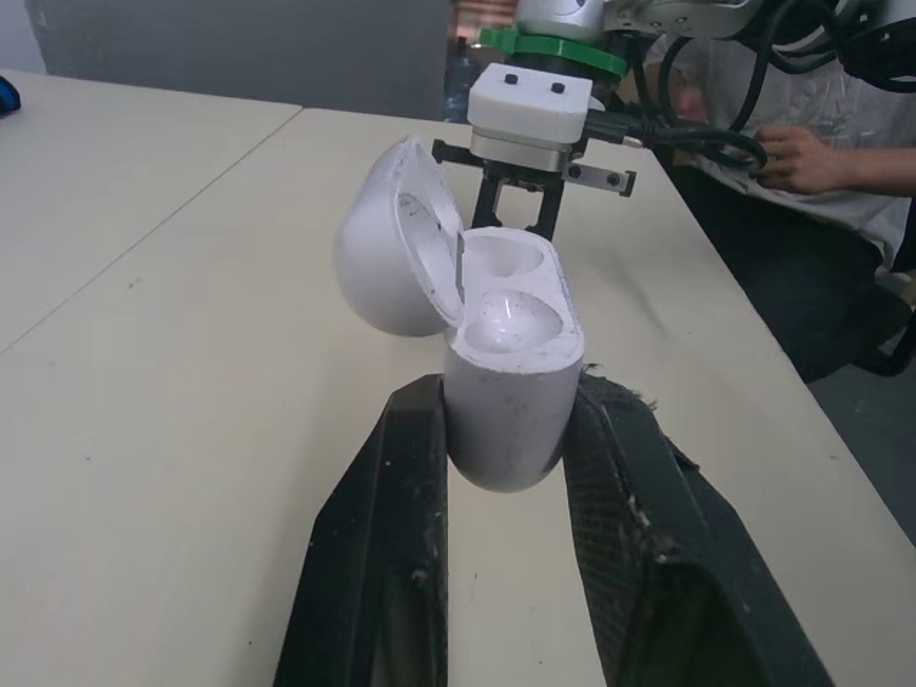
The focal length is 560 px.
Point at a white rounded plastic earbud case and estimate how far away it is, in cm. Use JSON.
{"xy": [418, 275], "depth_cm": 7.3}
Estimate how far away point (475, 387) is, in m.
0.077
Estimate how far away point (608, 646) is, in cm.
7.0
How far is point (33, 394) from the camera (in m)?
0.239
